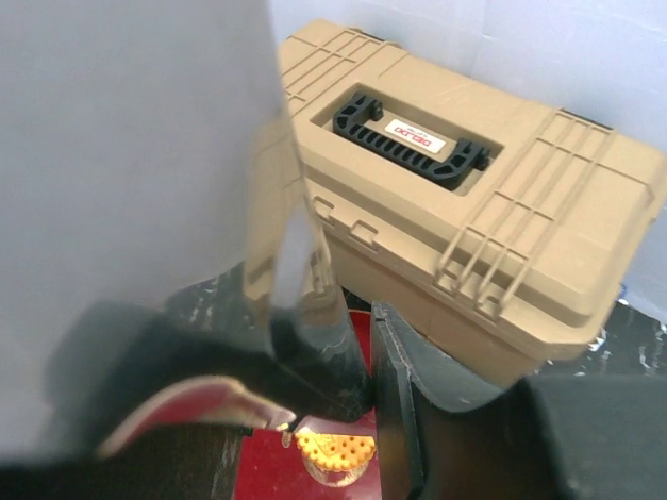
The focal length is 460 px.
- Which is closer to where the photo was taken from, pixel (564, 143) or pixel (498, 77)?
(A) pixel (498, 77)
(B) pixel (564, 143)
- (B)
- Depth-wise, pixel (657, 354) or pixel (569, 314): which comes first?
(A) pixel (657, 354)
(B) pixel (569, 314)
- (B)
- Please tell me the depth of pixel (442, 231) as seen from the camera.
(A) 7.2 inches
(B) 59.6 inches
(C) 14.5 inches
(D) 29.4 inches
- (C)
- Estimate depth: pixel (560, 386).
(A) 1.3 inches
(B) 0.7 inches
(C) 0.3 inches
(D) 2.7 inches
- (A)
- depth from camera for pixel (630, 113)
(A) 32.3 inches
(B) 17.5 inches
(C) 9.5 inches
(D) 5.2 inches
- (B)
